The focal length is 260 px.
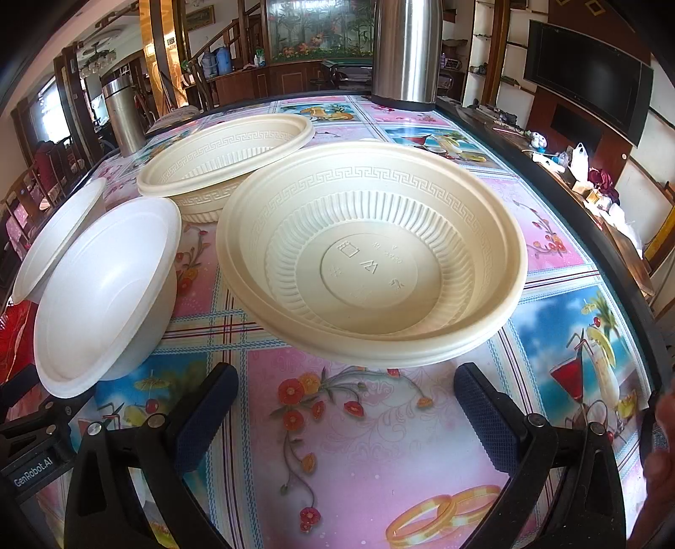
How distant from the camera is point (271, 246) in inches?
5.27

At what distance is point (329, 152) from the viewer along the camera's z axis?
0.473 ft

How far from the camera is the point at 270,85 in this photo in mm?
2140

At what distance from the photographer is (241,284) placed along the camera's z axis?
0.08 meters

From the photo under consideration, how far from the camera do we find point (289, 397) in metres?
0.11

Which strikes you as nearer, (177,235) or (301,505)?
(301,505)

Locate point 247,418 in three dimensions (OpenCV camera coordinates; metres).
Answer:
(-0.043, 0.057, 0.099)

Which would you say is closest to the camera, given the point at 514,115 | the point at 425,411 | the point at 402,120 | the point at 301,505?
the point at 301,505

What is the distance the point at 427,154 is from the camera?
141mm

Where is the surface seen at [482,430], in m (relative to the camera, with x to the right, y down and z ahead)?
(0.051, 0.052, 0.076)

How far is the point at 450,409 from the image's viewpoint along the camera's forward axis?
0.10 meters

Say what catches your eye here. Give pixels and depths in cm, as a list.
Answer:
- cream ribbed bowl [371, 254]: 15.3 cm

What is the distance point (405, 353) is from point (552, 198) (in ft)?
0.97

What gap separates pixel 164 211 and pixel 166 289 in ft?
0.16

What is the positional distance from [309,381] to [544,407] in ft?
0.40

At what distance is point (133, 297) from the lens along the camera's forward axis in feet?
0.43

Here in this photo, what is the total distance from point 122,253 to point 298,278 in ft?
0.44

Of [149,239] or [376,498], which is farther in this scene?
[149,239]
